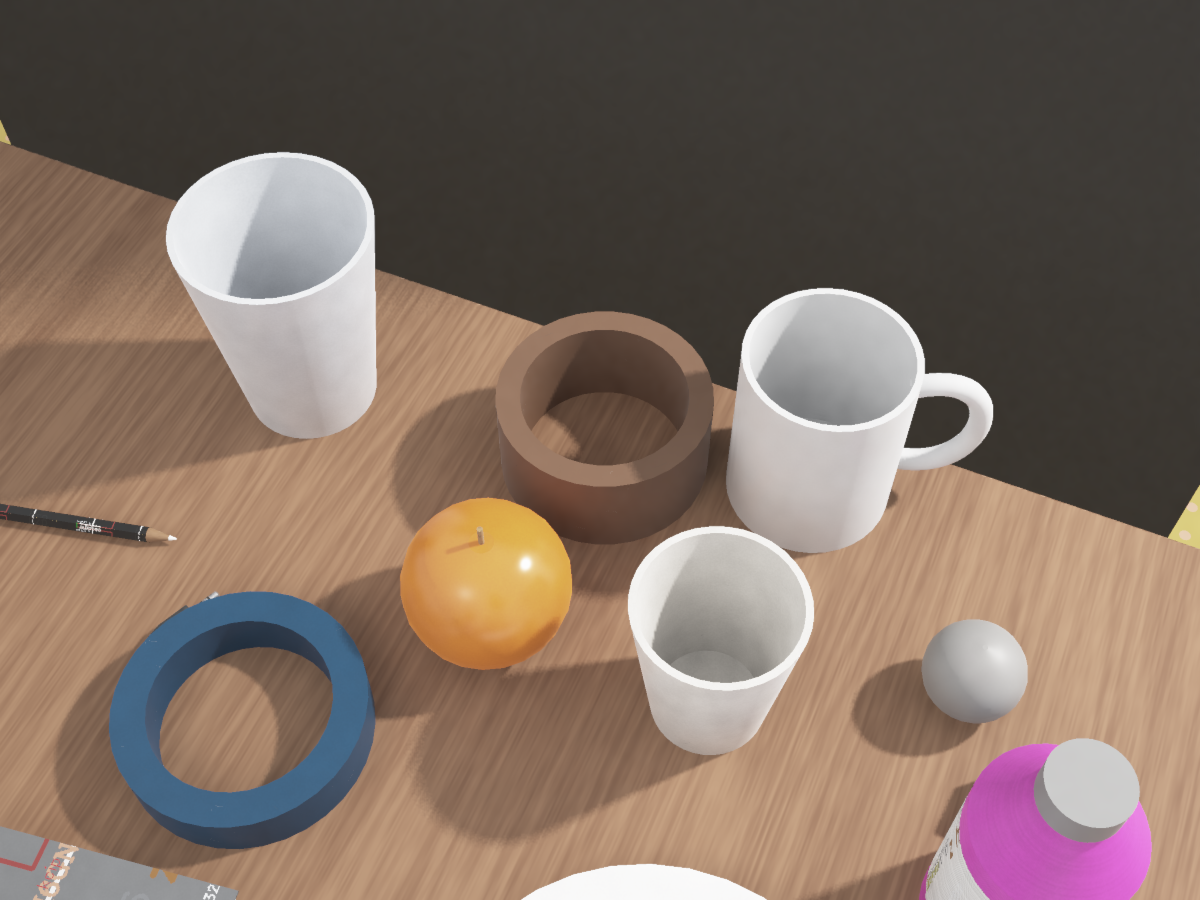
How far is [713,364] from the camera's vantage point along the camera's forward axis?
113.3 centimetres

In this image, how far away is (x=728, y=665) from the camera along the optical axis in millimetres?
635

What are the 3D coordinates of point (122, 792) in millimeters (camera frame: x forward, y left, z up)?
(607, 196, -141)

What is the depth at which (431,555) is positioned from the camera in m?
0.600

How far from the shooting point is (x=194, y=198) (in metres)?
0.645

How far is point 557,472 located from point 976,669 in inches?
7.57

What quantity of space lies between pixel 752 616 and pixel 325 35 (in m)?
0.602

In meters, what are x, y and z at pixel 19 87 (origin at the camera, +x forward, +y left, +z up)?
(1.227, 0.482, 0.301)

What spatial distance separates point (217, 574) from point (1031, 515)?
0.373m

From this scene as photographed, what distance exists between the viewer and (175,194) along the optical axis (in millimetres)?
1256

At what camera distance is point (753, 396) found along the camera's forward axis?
23.98 inches

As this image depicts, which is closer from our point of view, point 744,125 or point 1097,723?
point 1097,723

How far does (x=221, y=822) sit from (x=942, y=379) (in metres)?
0.343

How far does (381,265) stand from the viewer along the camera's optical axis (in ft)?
3.977

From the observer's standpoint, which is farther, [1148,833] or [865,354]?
[865,354]

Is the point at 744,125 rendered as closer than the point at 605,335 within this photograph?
No

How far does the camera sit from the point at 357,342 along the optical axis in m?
0.664
